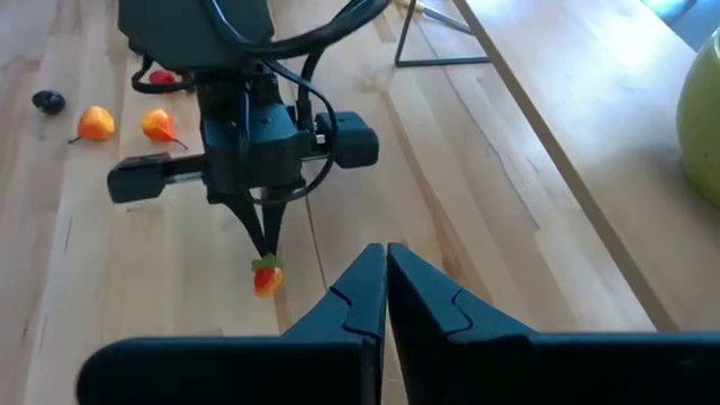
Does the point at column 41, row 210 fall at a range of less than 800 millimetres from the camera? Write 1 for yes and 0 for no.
1
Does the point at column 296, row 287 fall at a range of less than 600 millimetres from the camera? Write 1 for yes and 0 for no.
1
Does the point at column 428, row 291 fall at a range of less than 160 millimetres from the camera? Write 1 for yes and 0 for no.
1
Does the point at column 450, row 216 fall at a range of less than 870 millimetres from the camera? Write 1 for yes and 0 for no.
1
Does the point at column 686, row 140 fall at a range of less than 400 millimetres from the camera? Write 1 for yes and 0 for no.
1
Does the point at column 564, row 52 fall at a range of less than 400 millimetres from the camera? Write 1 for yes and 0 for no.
1
